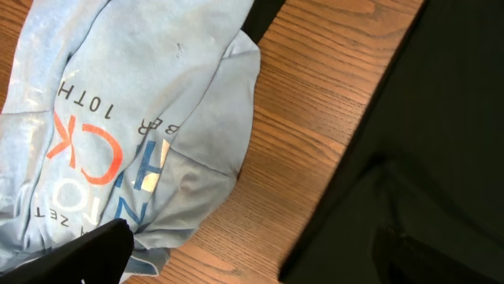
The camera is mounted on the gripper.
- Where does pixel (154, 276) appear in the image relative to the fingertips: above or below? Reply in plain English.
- Pixel (154, 276) appears below the fingertips in the image.
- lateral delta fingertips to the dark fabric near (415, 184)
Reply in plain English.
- 5.8 inches right, roughly.
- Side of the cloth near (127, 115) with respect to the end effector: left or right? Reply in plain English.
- I'm going with left.
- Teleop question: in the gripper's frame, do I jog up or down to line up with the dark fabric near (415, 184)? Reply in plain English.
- Move down.
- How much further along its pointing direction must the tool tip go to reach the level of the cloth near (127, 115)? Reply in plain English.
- 5.6 inches forward.
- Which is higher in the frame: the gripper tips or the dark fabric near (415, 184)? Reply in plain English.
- In the frame, the dark fabric near (415, 184) appears higher than the gripper tips.
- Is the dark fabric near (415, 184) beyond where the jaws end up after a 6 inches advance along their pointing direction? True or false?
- false
